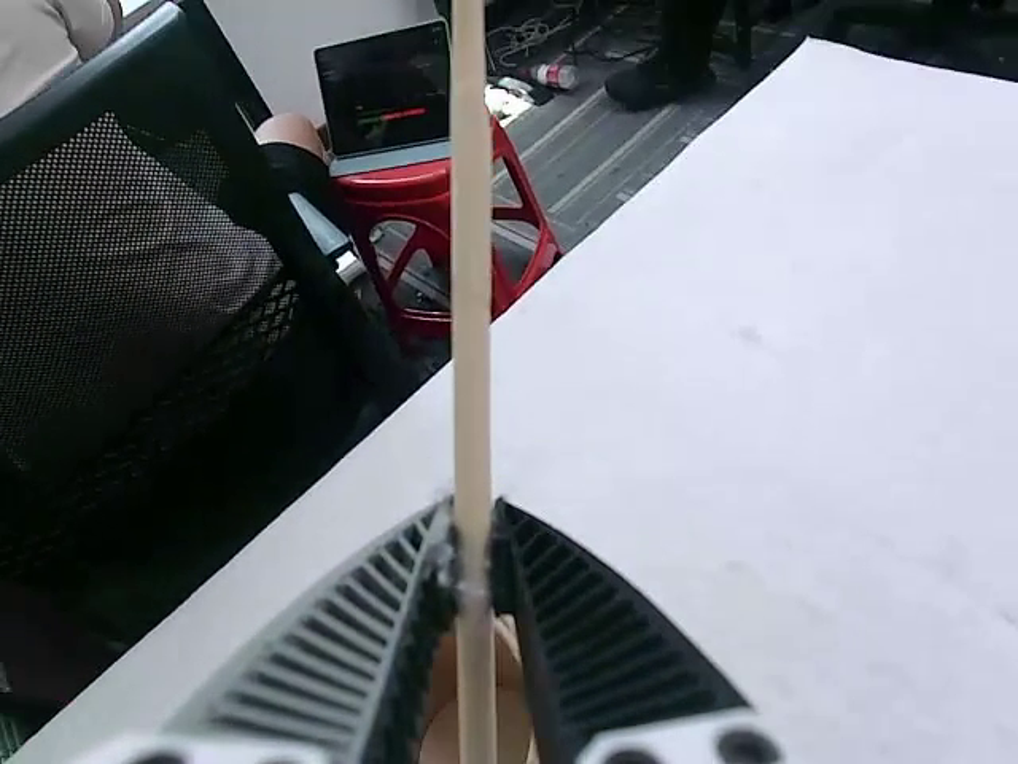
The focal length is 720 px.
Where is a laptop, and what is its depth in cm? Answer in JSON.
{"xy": [384, 88], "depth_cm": 135.5}
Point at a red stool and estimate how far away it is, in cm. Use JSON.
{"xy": [412, 187], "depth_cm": 127.6}
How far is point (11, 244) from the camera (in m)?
0.554
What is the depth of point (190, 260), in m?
0.661
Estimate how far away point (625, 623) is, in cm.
9.8
